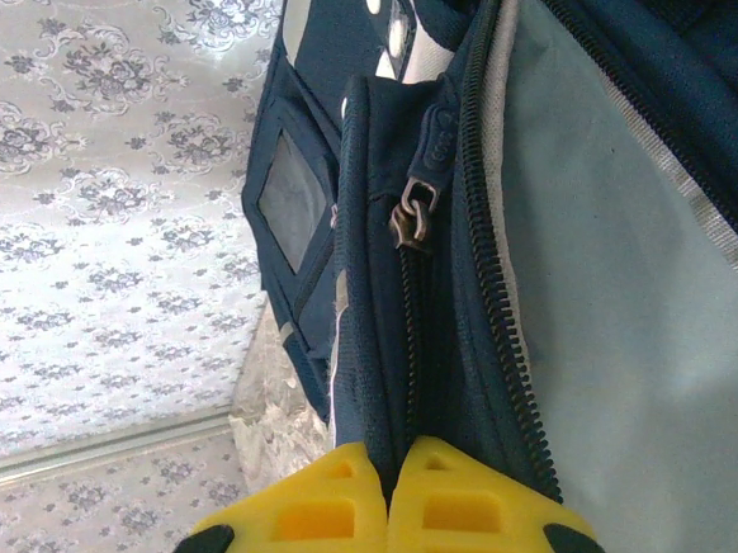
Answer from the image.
As for point (x=174, y=84) and point (x=427, y=279), the farther away is point (x=174, y=84).
Along the optical axis, point (x=255, y=410) is offset behind point (x=304, y=193) by 37.5 cm.
From where the picture was taken, point (x=378, y=322) is about 8.5 cm away.
From point (x=427, y=279) to point (x=304, y=193) it is 24.7 cm.
Measured from the camera, point (x=245, y=157) is 42.7 cm away.
Between point (x=51, y=429) and point (x=174, y=84), the distance is 58.9 cm.
Relative to the camera, point (x=51, y=429) sits at a depth of 70.3 cm.
Point (x=378, y=322) lies at a distance from point (x=255, y=410) of about 66.4 cm.
